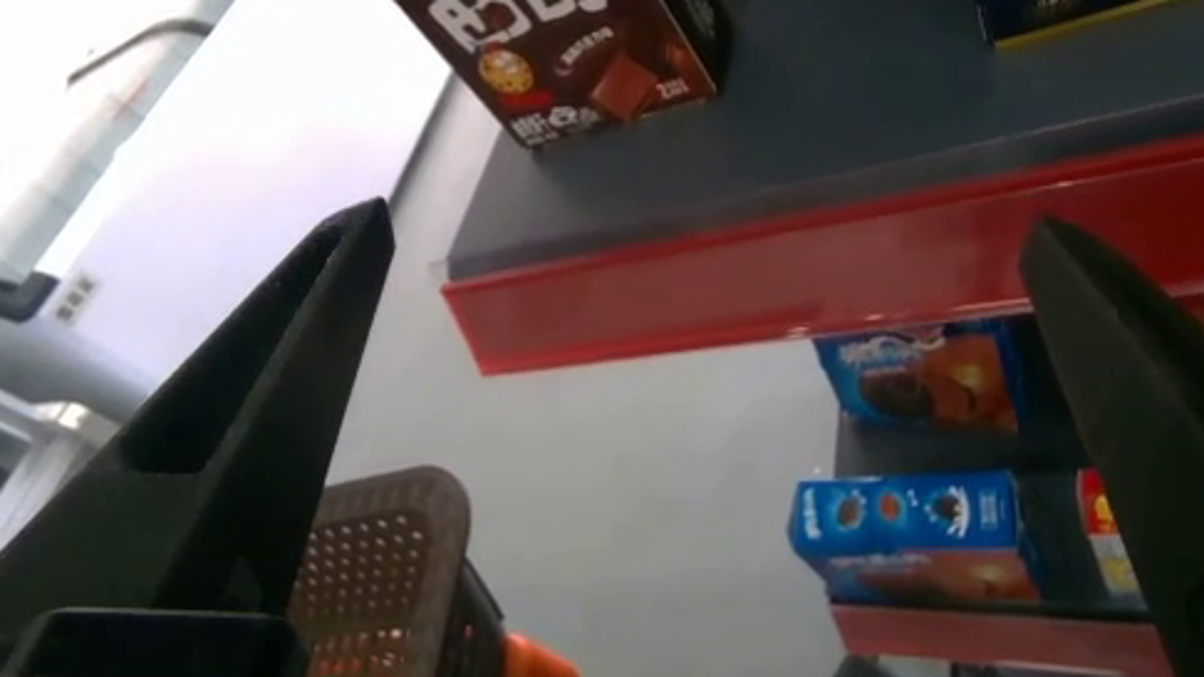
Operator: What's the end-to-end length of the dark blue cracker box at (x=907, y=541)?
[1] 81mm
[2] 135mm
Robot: [2] 135mm
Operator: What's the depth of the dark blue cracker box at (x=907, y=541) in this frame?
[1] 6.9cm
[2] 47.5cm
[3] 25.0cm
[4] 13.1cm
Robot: [2] 47.5cm
